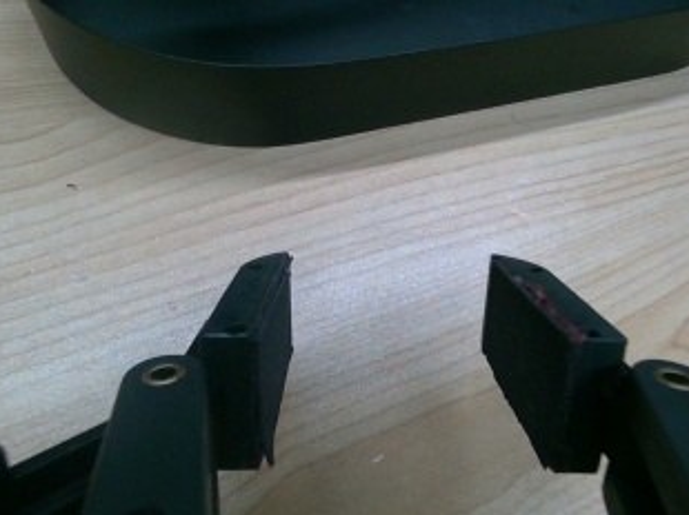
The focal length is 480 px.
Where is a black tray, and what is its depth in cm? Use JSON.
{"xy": [243, 72], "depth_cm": 12.5}
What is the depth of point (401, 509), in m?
0.104
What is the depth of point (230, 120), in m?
0.140
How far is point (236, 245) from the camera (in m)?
0.132
